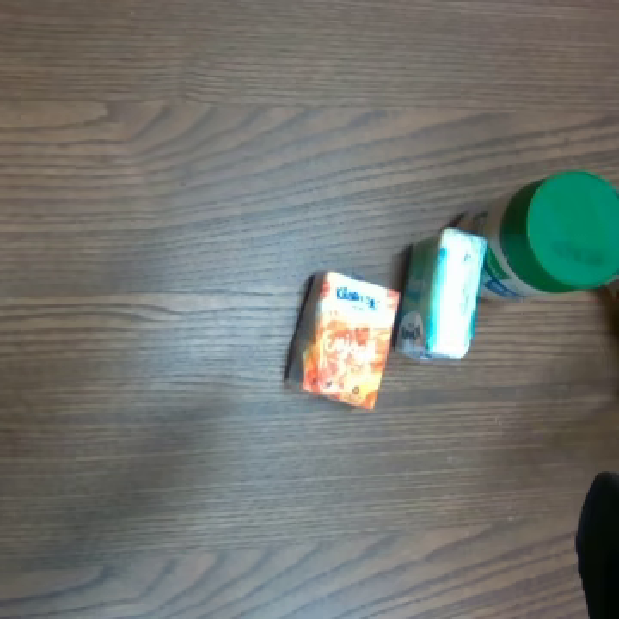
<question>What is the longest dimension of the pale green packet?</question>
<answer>About 3.0 inches</answer>
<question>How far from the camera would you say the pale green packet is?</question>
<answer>About 12.7 inches</answer>
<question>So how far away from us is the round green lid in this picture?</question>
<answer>About 11.9 inches</answer>
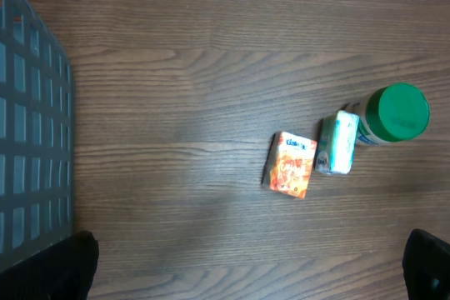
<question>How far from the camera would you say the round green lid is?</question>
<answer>About 11.8 inches</answer>
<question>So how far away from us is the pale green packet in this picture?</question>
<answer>About 12.7 inches</answer>
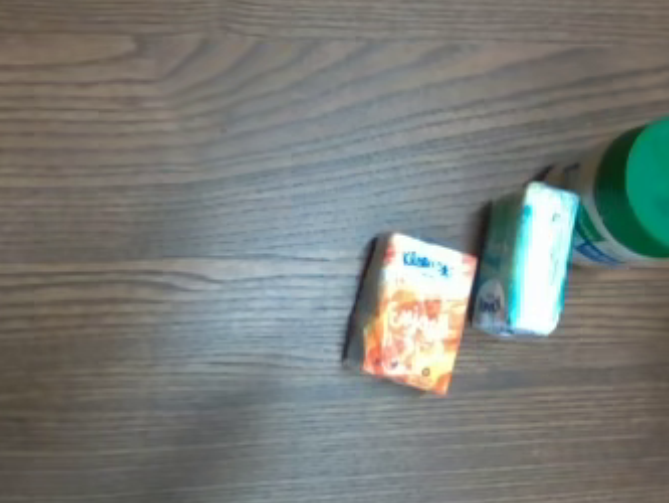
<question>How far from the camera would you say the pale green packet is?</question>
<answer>About 12.7 inches</answer>
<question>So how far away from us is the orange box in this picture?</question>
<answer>About 13.3 inches</answer>
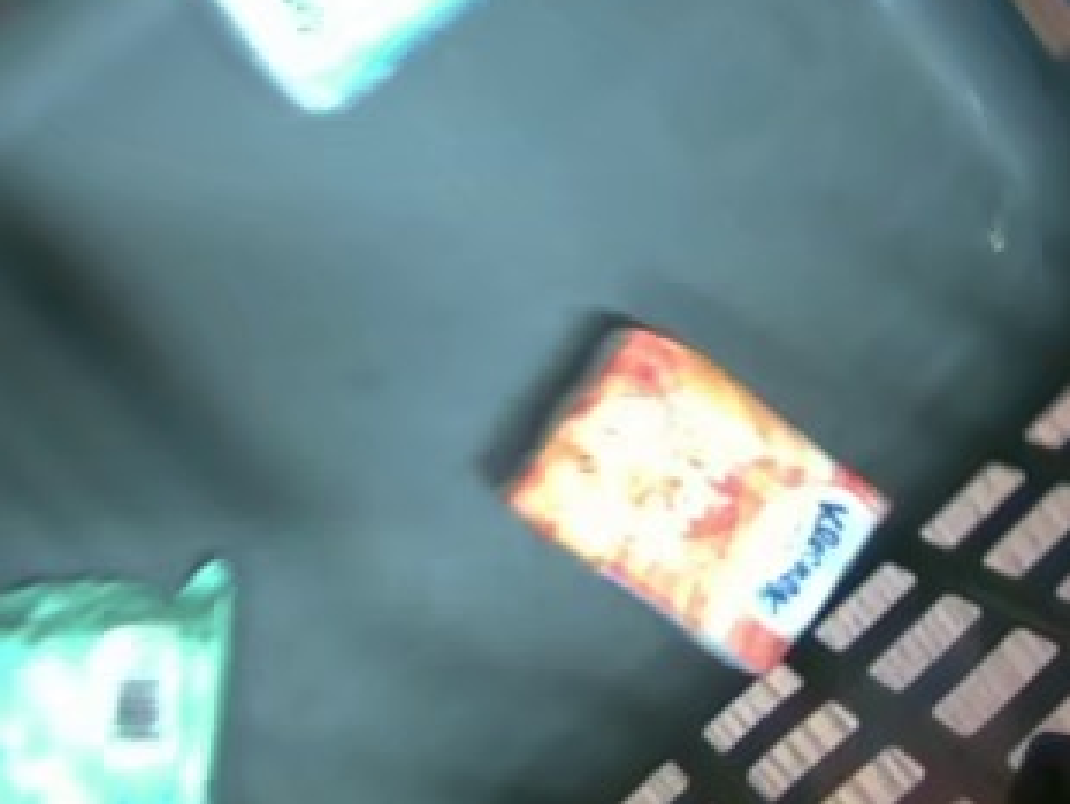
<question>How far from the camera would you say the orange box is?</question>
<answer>About 10.1 inches</answer>
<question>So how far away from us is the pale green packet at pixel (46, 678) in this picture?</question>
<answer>About 10.0 inches</answer>
